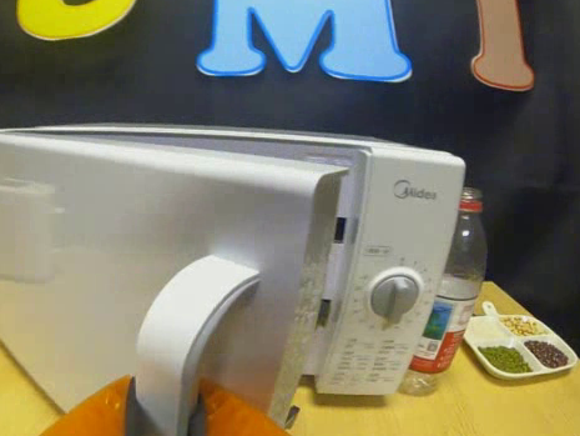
**Question:** Checking: how far is the plastic bottle at pixel <453, 291> from my camera right now?
1) 8.4 centimeters
2) 32.0 centimeters
3) 4.3 centimeters
4) 16.4 centimeters
**Answer:** 2) 32.0 centimeters

**Question:** What is the depth separation between the curved white door handle at pixel <187, 341> and the white microwave at pixel <392, 254>, the farther of the two?
1) 17.9 centimeters
2) 29.2 centimeters
**Answer:** 1) 17.9 centimeters

**Question:** Depth of the surface at <56, 114> from the viewer?
1) 28.9 centimeters
2) 61.7 centimeters
**Answer:** 2) 61.7 centimeters

**Question:** How much distance separates the camera from the surface at <464, 435>?
1) 67.8 centimeters
2) 19.1 centimeters
3) 29.2 centimeters
4) 44.5 centimeters
**Answer:** 3) 29.2 centimeters

**Question:** How far does the curved white door handle at pixel <187, 341> sit from the plastic bottle at pixel <453, 291>?
1) 6.1 centimeters
2) 2.9 centimeters
3) 27.3 centimeters
4) 12.9 centimeters
**Answer:** 3) 27.3 centimeters

**Question:** What's the depth to the surface at <266, 261>?
1) 19.6 centimeters
2) 12.2 centimeters
3) 31.5 centimeters
4) 7.5 centimeters
**Answer:** 2) 12.2 centimeters

**Question:** The surface at <430, 370> vs the surface at <126, 75>: is the first one nearer the camera?
1) No
2) Yes
**Answer:** 2) Yes

